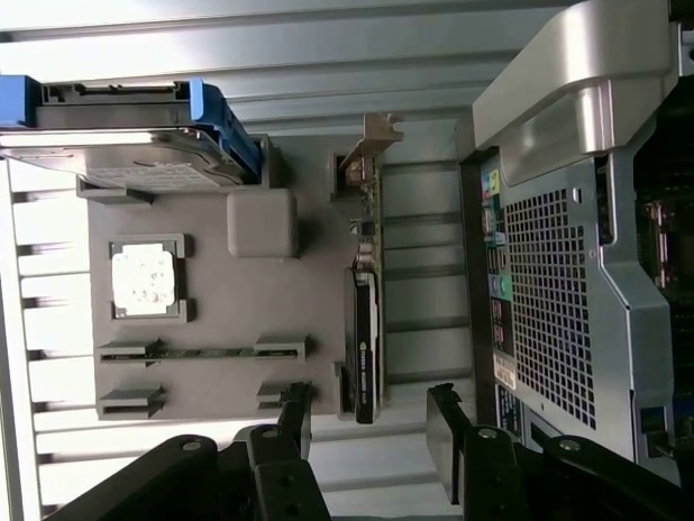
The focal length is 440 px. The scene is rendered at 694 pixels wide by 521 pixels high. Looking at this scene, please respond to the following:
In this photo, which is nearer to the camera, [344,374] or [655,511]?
[655,511]

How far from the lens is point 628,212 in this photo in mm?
184

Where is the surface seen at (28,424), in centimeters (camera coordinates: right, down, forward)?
(-24.6, 12.7, 33.5)

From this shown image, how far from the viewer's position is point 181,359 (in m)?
0.304

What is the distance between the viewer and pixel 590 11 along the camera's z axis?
16.9 centimetres

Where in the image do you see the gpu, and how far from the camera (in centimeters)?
[366, 316], 25.4 centimeters

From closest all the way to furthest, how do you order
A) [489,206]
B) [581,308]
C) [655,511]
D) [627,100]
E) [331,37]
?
[655,511] < [627,100] < [581,308] < [489,206] < [331,37]

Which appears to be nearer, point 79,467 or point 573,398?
point 573,398

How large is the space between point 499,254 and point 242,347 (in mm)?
197

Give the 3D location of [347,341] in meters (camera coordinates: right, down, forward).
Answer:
(0.000, 0.053, 0.286)

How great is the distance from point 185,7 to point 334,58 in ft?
0.390

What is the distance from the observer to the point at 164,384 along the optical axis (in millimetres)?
328

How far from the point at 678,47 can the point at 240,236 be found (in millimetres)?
188

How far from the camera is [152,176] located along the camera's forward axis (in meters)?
0.254

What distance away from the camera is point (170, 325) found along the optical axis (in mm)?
327

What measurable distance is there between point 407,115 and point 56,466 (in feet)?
1.256

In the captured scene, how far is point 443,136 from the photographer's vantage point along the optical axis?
1.103 ft

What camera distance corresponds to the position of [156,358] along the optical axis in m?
0.303
